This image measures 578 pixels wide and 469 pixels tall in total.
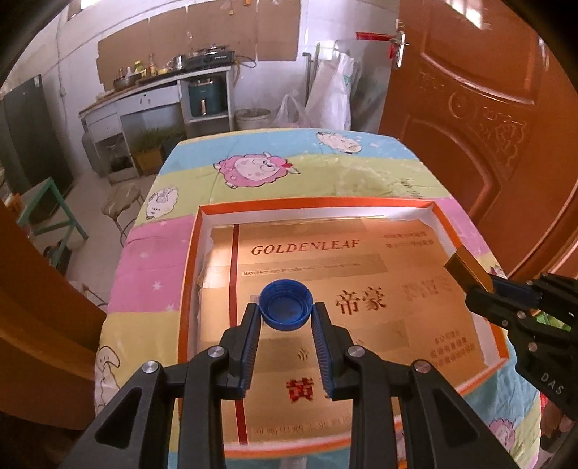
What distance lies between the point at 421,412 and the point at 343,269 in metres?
0.174

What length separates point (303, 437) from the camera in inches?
4.84

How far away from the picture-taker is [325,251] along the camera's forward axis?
227 millimetres

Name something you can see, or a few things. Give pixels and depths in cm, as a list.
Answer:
- blue bottle cap [286,305]: 12.7 cm
- shallow box [188,274]: 17.6 cm

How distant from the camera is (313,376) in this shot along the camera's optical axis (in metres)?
0.154

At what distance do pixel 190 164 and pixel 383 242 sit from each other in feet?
1.107

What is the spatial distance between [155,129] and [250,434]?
202.8 cm

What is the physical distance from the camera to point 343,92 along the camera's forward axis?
39.78 inches

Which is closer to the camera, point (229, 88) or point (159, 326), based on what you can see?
point (159, 326)

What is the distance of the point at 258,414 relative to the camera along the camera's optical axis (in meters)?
0.134

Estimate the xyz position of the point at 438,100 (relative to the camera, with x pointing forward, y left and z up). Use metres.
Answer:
(0.475, -0.507, 0.506)

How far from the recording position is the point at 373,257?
0.224 metres

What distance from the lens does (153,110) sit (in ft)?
4.179

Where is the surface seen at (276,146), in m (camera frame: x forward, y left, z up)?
(0.384, 0.019, 0.199)

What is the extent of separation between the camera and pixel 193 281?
0.184 meters

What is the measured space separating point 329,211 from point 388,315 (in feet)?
0.435

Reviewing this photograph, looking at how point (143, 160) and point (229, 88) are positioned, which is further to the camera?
point (143, 160)

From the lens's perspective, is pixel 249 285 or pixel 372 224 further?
pixel 372 224
